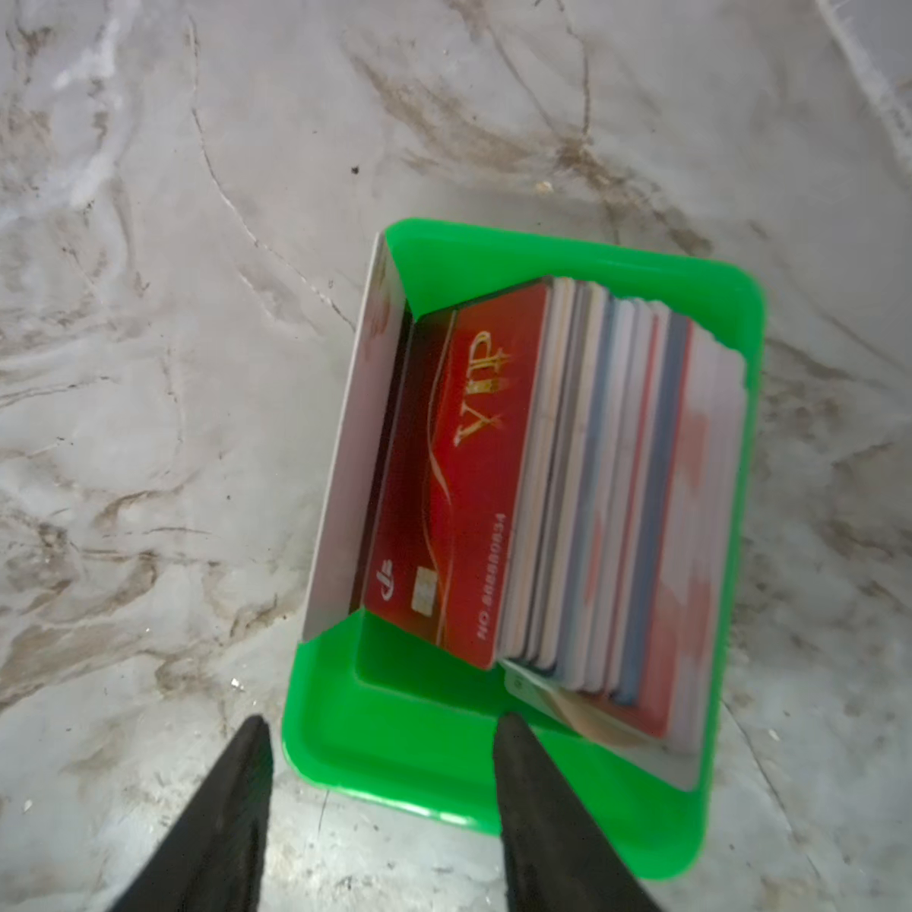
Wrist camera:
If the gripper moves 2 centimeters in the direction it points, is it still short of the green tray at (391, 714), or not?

Yes

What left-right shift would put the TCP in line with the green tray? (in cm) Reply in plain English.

The lateral shift required before the jaws line up with the green tray is 0.4 centimeters to the right.

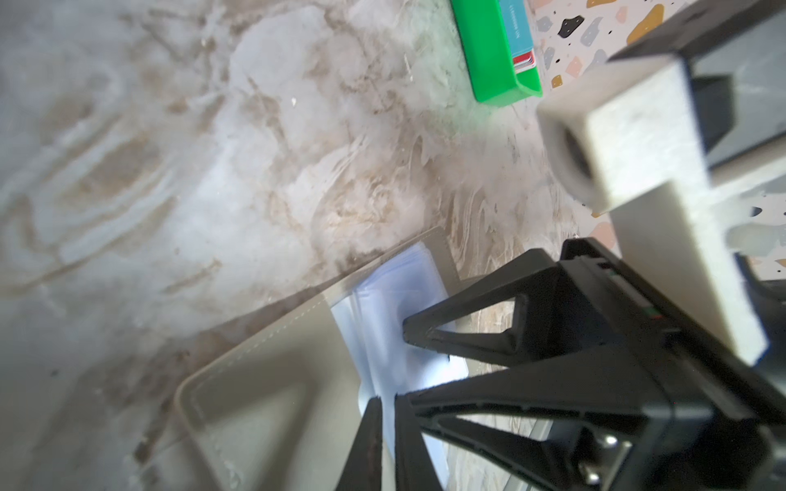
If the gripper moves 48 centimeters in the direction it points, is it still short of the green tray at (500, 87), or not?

No

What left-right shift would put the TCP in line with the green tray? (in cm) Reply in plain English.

The lateral shift required before the jaws line up with the green tray is 10.8 centimeters to the right.

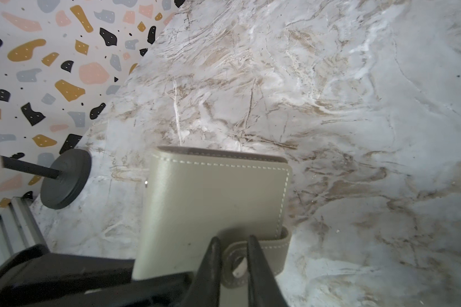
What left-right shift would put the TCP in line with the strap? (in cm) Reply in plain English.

The lateral shift required before the jaws line up with the strap is 2.2 centimeters to the right.

